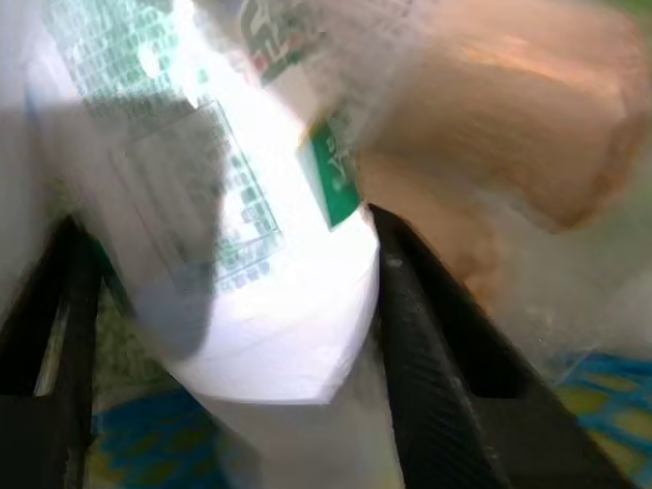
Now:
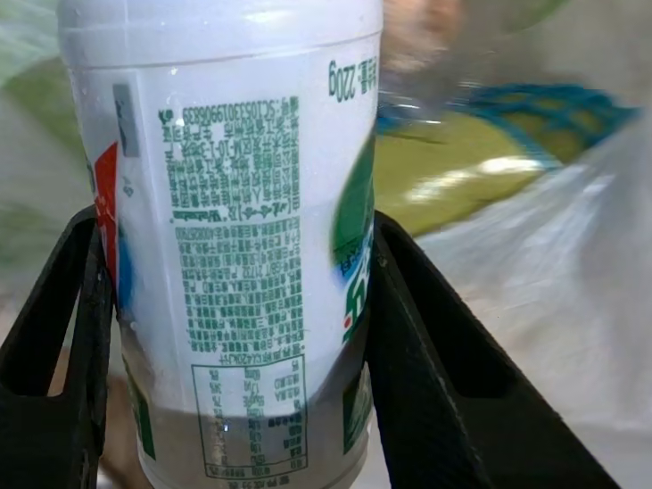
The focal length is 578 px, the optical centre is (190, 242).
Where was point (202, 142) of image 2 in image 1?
moved
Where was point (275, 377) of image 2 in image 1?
moved
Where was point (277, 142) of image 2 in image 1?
moved
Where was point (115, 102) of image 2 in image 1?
moved
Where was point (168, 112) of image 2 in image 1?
moved
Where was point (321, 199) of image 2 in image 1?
moved
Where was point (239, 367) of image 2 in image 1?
moved
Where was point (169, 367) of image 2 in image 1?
moved
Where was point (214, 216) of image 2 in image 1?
moved
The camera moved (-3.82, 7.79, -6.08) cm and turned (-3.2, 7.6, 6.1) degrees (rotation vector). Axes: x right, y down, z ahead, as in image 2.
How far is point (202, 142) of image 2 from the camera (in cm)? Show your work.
Same point in image 1: it moved, so can't triangulate
Depth ≈ 7.1 cm
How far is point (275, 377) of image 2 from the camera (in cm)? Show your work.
Same point in image 1: it moved, so can't triangulate
Depth ≈ 8.4 cm
